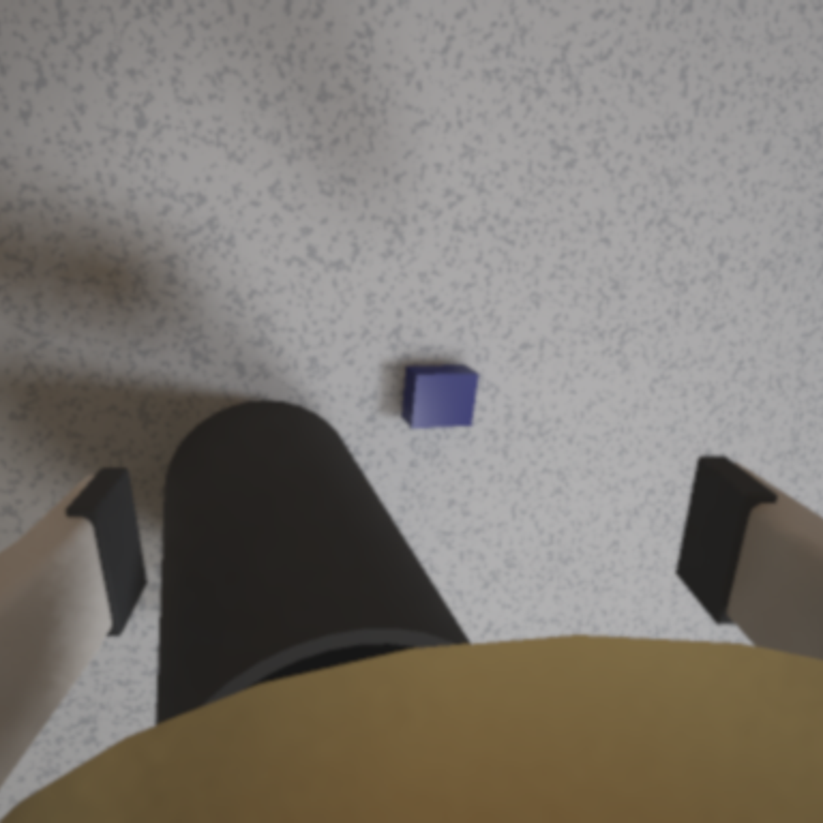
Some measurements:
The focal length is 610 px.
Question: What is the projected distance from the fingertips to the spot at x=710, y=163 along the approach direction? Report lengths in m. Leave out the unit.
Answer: 0.134

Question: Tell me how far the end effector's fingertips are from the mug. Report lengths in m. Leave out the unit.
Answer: 0.027

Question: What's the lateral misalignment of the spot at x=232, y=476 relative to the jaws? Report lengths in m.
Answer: left by 0.041

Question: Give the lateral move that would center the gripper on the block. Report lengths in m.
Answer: right by 0.018

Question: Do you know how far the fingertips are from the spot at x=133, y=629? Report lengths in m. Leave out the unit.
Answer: 0.151

